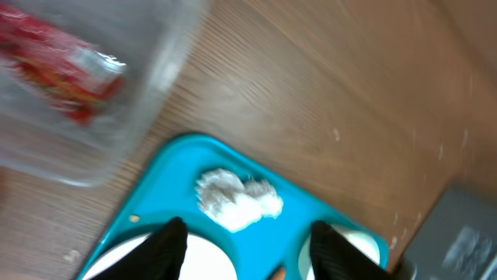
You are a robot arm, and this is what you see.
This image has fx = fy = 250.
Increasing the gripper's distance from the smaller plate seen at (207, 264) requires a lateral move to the right.
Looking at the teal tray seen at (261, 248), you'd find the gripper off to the left in this shot.
